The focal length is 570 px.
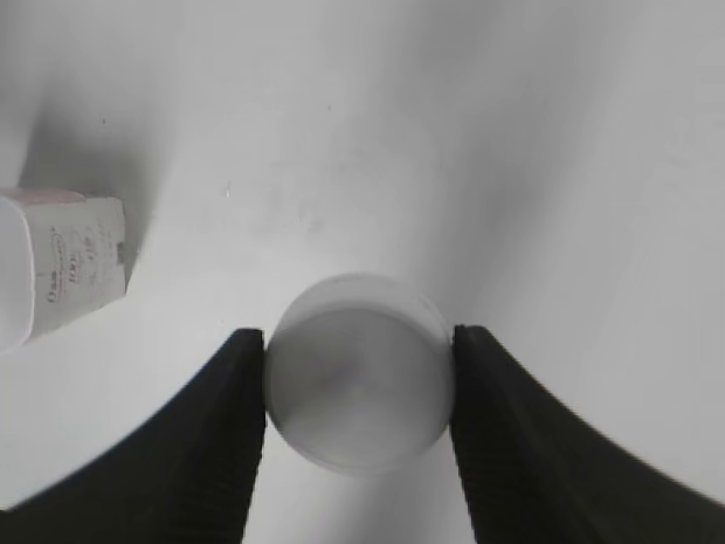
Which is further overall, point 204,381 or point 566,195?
point 566,195

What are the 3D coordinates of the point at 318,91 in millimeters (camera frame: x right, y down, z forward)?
(-21, -87, 276)

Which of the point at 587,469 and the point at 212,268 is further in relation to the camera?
the point at 212,268

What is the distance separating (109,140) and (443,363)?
0.231m

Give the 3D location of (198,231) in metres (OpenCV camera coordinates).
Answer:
(-0.082, -0.021, 0.288)

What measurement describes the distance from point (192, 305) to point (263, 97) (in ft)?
0.364

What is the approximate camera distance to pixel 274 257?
292 millimetres

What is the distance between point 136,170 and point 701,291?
0.958ft

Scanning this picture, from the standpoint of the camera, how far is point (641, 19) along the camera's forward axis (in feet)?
0.889

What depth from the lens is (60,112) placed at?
27.6 centimetres

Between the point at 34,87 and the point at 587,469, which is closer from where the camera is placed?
the point at 587,469

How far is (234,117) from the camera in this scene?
0.278m

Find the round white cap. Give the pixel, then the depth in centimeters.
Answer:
[357, 385], 11.4 centimeters

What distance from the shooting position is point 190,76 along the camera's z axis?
0.274m

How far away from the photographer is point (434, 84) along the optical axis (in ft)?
0.904

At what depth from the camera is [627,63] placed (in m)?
0.275

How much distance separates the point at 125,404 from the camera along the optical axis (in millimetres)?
306

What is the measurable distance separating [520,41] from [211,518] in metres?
0.258
